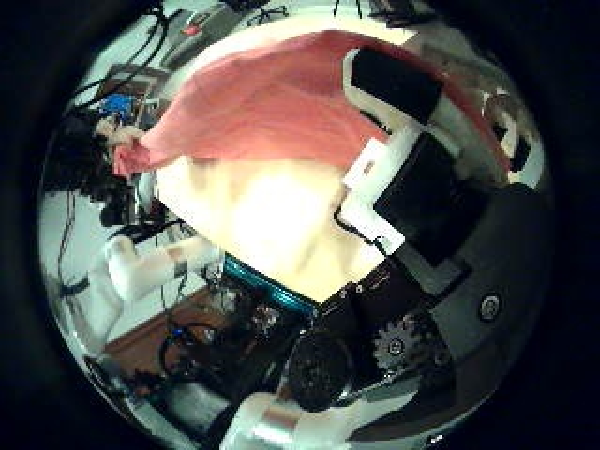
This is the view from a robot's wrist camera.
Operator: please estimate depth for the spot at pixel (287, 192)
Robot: Maybe 25.9 centimeters.
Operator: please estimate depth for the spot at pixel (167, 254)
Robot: Maybe 27.2 centimeters.
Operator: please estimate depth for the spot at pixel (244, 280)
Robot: Maybe 40.9 centimeters.
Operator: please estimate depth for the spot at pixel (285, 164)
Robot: Maybe 25.0 centimeters.
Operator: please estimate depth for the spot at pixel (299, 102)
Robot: Maybe 20.6 centimeters.
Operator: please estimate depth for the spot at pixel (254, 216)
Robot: Maybe 29.5 centimeters.
